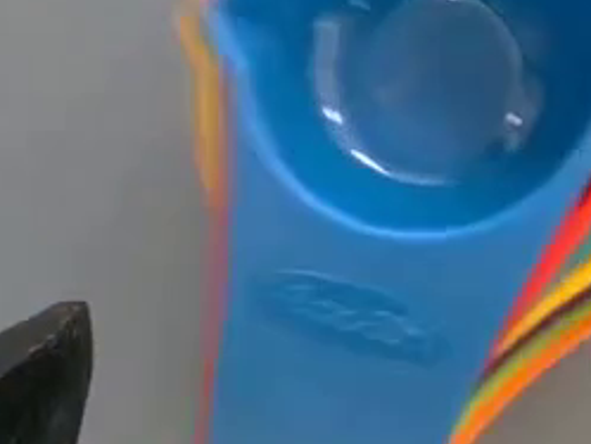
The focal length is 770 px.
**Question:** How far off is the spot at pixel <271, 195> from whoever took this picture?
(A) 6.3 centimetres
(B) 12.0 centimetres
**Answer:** (B) 12.0 centimetres

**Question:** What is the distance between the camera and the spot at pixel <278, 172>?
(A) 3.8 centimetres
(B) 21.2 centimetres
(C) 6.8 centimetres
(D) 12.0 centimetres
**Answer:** (D) 12.0 centimetres

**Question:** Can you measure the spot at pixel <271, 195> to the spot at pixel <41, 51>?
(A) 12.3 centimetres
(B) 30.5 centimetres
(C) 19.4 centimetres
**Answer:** (A) 12.3 centimetres

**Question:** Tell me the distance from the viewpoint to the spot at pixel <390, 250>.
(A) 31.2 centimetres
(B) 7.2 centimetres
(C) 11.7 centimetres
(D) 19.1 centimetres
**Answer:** (C) 11.7 centimetres

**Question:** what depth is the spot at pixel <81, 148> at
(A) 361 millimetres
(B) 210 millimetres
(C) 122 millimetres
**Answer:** (B) 210 millimetres

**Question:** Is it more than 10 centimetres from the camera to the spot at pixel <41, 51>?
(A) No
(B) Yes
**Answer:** (B) Yes

